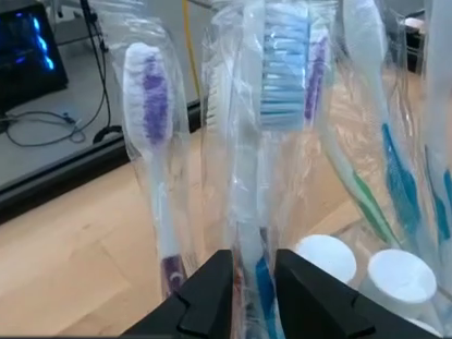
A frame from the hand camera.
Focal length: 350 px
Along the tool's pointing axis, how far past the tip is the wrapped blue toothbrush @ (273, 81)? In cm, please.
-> 1.5 centimeters.
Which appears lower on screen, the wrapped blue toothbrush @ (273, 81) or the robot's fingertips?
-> The robot's fingertips.
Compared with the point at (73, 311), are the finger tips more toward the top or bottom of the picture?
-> Top.
